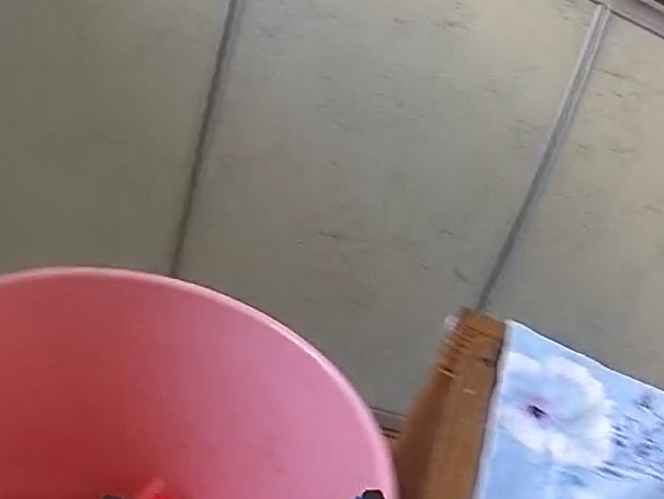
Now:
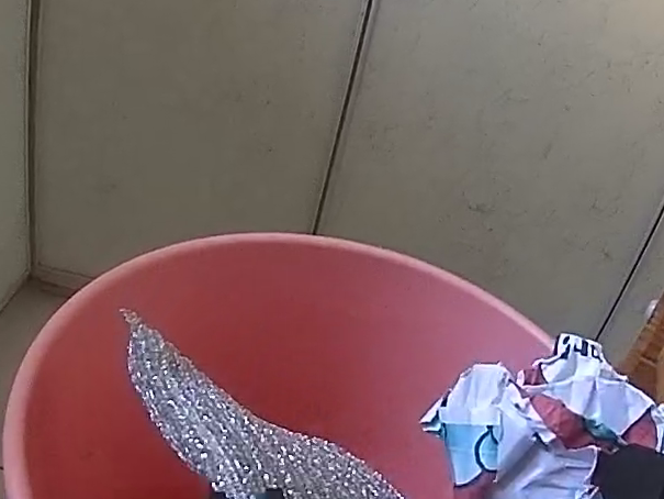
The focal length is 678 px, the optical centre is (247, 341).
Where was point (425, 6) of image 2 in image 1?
[278, 44]
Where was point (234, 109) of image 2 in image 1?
[100, 145]
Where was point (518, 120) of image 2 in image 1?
[369, 149]
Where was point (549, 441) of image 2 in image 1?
moved
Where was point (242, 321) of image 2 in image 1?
[56, 345]
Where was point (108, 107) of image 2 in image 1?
out of view
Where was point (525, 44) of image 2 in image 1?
[374, 77]
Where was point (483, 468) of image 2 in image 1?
moved
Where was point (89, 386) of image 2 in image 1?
out of view
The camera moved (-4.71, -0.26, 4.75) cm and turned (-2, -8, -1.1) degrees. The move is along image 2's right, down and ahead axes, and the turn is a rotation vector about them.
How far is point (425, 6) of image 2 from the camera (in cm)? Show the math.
In image 1: (278, 44)
Lens distortion: too large to triangulate
Depth: about 61.8 cm
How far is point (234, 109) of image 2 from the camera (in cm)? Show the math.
In image 1: (100, 145)
Lens distortion: too large to triangulate
Depth: about 73.9 cm
